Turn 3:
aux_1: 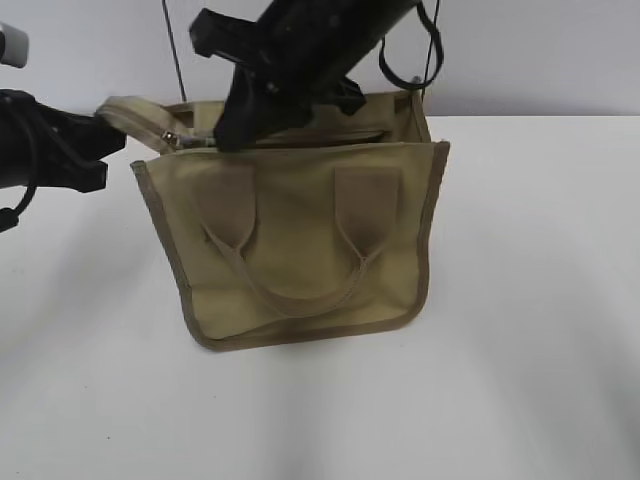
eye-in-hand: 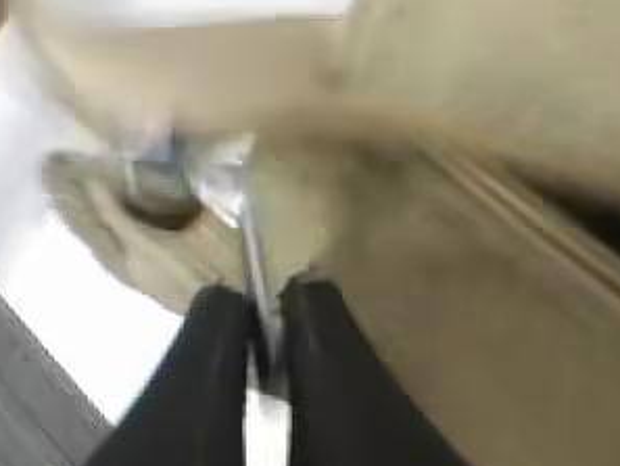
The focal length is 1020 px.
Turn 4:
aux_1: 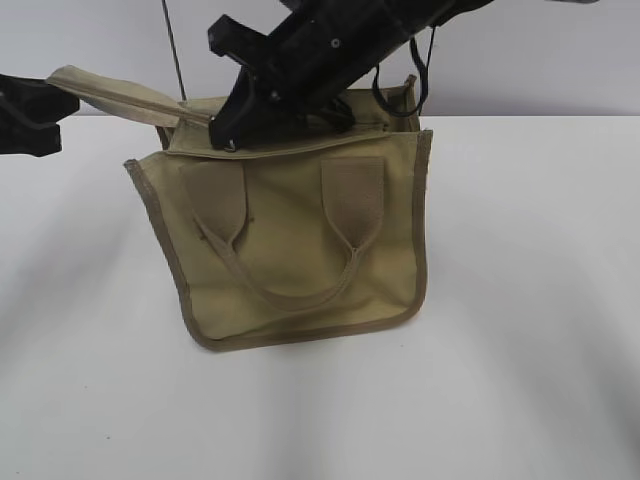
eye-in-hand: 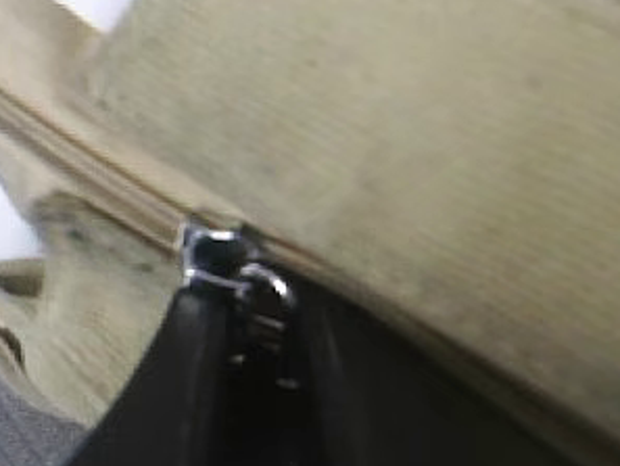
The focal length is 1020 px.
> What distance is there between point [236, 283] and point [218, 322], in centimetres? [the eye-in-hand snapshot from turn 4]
about 0.5 cm
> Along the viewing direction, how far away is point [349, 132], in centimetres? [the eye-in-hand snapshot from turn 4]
about 10.2 cm
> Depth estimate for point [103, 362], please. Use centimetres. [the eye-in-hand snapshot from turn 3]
about 44.2 cm
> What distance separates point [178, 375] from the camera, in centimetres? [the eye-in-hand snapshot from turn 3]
about 9.7 cm
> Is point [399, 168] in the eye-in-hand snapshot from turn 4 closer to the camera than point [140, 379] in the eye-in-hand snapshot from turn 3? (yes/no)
yes
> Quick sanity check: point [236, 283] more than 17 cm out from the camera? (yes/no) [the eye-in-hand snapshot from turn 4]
no
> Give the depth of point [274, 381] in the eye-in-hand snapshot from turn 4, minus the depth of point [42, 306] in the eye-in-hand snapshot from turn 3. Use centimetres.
-35.4 cm
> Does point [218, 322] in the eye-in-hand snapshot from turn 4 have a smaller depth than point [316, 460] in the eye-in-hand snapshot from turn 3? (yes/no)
no
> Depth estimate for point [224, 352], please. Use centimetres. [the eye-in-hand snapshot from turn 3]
about 10.1 cm
